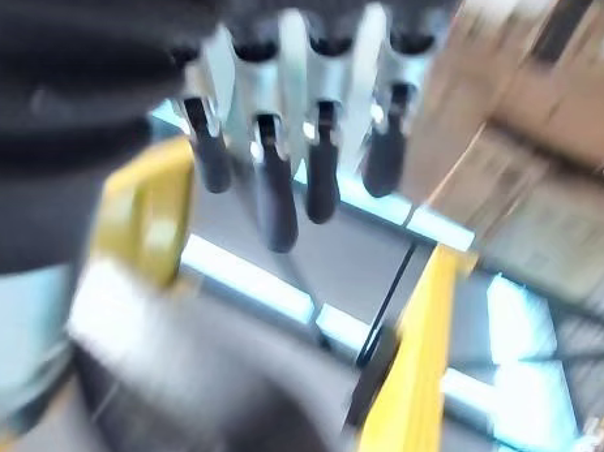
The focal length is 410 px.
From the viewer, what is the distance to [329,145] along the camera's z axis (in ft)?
0.568

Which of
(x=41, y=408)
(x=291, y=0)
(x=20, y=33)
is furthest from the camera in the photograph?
(x=41, y=408)

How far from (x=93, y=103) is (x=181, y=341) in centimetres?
12.8

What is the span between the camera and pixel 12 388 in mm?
164

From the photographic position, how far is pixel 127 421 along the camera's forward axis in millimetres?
169

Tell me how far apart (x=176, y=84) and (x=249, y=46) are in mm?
59

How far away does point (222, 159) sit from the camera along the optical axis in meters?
0.186

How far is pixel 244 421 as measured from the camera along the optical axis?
0.143m

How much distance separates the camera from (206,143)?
0.576 feet

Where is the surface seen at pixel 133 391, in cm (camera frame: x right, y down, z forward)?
(-6.7, 6.5, 16.1)

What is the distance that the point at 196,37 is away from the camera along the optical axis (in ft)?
0.208

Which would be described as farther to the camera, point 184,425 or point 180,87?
point 184,425

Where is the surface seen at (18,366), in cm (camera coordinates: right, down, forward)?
(-10.7, 5.4, 15.2)

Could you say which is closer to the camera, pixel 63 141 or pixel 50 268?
pixel 63 141

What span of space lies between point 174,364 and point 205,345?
0.046ft

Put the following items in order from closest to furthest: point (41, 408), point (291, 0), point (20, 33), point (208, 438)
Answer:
point (20, 33)
point (291, 0)
point (208, 438)
point (41, 408)

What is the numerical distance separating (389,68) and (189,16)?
77 mm

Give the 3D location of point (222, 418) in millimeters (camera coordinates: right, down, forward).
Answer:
(-28, 67, 143)

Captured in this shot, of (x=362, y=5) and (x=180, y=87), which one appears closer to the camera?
(x=180, y=87)

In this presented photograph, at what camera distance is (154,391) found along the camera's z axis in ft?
0.510

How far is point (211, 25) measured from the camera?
0.065m
